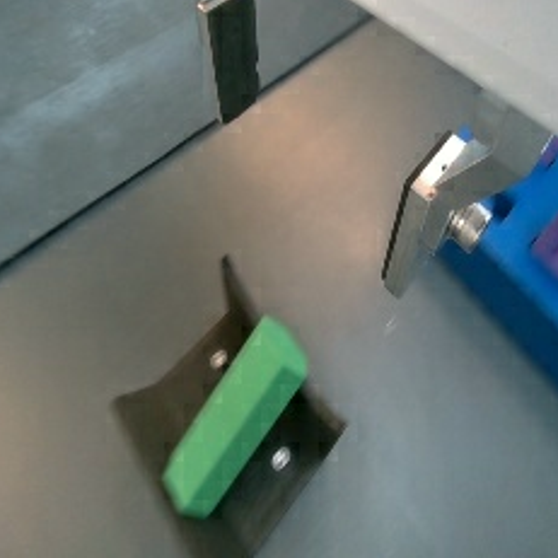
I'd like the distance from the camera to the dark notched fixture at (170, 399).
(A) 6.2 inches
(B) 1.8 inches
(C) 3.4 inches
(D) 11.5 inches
D
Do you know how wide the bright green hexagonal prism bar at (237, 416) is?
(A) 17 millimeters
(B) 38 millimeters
B
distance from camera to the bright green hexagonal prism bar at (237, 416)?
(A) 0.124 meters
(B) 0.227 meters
B
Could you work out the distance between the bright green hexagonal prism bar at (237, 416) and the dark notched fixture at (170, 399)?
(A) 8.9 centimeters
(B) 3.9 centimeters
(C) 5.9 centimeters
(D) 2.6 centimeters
A
